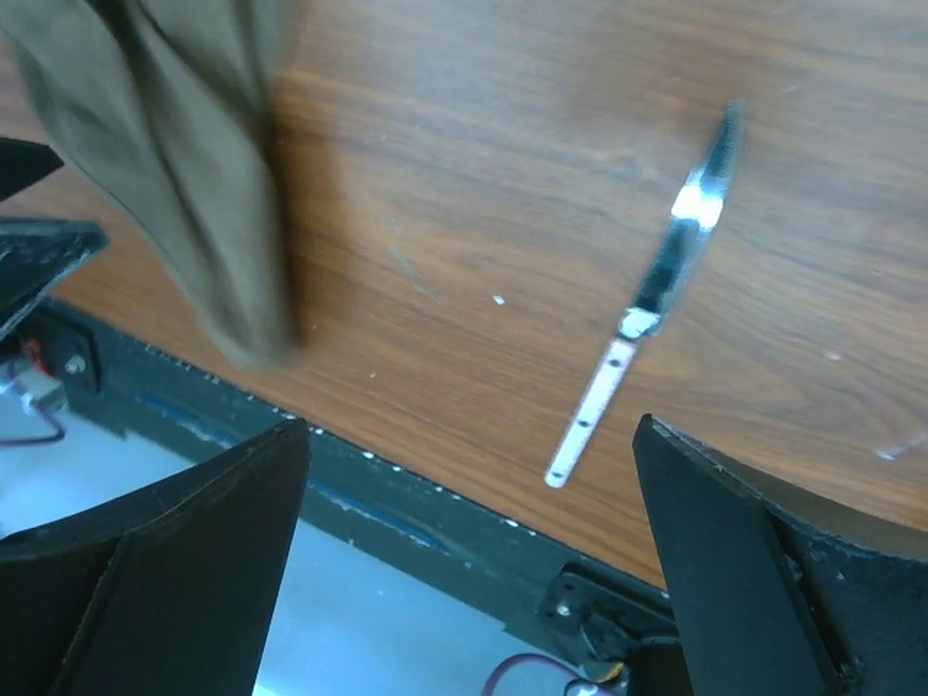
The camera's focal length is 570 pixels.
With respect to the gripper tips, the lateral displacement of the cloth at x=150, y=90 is 6.8 in to the left.
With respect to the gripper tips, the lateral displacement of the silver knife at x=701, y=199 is 4.0 in to the right.
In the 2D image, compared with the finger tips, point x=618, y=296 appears higher.
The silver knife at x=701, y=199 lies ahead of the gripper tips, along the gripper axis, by 5.2 in.
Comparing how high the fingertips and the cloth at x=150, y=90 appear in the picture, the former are lower.
